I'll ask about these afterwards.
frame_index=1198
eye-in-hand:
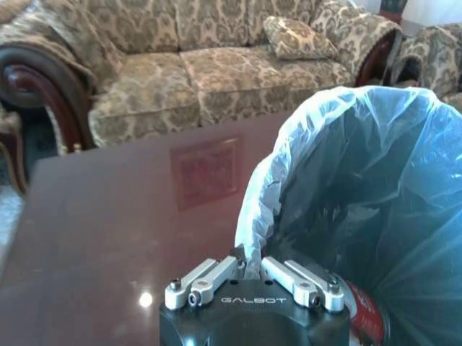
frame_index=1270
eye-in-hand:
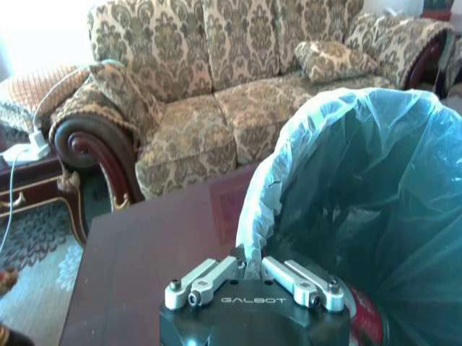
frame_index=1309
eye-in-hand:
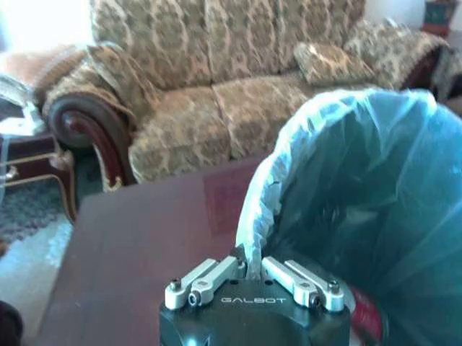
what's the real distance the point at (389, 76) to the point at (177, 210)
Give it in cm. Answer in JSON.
{"answer_cm": 148.3}
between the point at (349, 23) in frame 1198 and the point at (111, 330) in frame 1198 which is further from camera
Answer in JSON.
{"answer": "point at (349, 23) in frame 1198"}
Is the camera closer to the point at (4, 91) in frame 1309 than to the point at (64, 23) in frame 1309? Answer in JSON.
{"answer": true}
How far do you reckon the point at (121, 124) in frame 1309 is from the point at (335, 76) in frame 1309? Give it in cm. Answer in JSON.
{"answer_cm": 127.5}
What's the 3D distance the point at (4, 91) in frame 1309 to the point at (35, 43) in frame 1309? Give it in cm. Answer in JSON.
{"answer_cm": 45.1}
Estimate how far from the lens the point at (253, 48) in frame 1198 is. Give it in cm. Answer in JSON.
{"answer_cm": 173.1}
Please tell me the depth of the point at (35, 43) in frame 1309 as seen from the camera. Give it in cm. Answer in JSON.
{"answer_cm": 163.5}
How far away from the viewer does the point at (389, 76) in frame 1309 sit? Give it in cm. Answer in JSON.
{"answer_cm": 148.1}
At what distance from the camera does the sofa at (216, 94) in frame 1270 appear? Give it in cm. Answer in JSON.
{"answer_cm": 162.2}
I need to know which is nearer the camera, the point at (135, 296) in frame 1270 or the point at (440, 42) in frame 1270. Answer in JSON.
{"answer": "point at (135, 296) in frame 1270"}
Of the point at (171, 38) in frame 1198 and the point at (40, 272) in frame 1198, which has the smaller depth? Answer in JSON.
{"answer": "point at (40, 272) in frame 1198"}
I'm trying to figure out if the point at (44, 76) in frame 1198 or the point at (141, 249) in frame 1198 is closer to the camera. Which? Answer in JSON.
{"answer": "point at (141, 249) in frame 1198"}
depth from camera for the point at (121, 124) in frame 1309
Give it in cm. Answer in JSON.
{"answer_cm": 117.4}
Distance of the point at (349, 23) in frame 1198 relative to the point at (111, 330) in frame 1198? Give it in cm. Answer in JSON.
{"answer_cm": 188.3}
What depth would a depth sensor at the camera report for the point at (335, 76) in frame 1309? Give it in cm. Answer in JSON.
{"answer_cm": 148.4}
